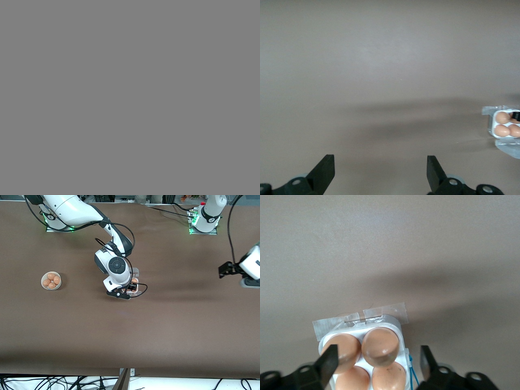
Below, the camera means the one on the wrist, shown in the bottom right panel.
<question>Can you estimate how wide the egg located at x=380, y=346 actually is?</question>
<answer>4.2 centimeters</answer>
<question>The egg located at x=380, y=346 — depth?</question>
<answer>17.0 centimeters</answer>
